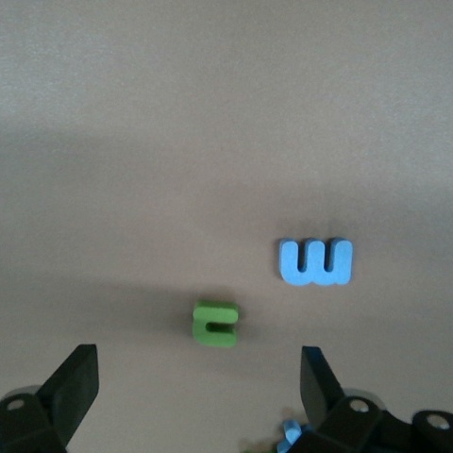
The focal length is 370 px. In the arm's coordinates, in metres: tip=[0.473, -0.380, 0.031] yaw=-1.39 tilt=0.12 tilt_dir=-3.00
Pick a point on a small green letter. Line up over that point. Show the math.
Small green letter: pixel (215, 323)
Spot straight below the gripper: (203, 332)
Offset right in the image ~ 0.006 m
Offset up in the image ~ 0.002 m
Image right, in the arm's axes = (cos(yaw), sin(yaw)) = (cos(-1.39), sin(-1.39)) = (0.180, -0.984)
Image up, in the arm's axes = (-sin(yaw), cos(yaw)) = (0.984, 0.180)
Move = offset right * image right + offset up * image up = 0.006 * (0.180, -0.984) + 0.002 * (0.984, 0.180) = (0.003, -0.006) m
Target = tip + move = (0.473, -0.380) + (0.003, -0.006) = (0.476, -0.386) m
Distance to move = sqrt(0.003**2 + (-0.006)**2) = 0.007 m
Lined up before the move (within 0.02 m)? 0.007 < 0.02, so yes
